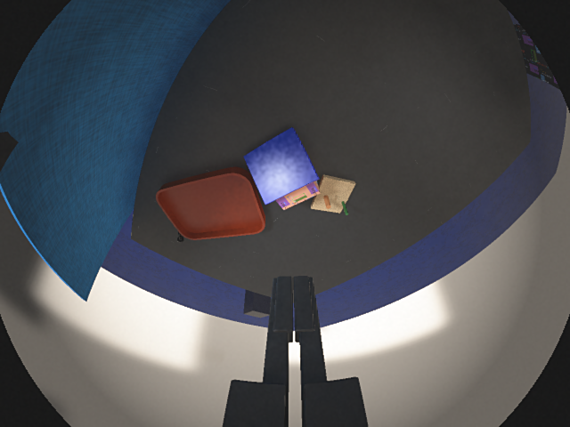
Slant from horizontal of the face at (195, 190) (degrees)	0
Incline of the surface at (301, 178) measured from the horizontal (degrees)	38
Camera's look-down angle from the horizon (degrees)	46
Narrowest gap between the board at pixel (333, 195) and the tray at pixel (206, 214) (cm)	12.5
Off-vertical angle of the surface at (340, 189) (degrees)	90
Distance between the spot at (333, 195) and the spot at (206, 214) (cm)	35.1
